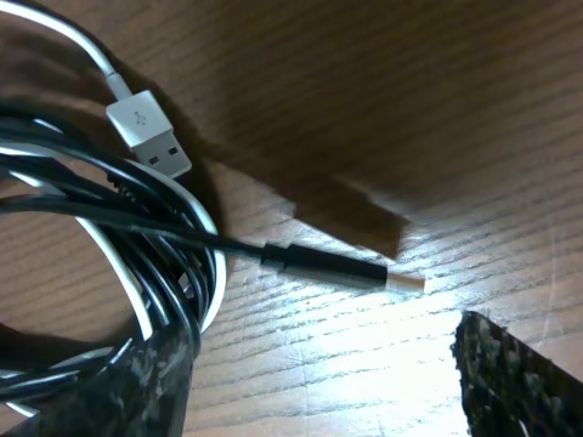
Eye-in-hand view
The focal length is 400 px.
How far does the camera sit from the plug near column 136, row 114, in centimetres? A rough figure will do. Maybe 11 cm.
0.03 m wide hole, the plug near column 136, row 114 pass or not yes
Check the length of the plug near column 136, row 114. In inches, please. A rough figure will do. It's 1 in long.
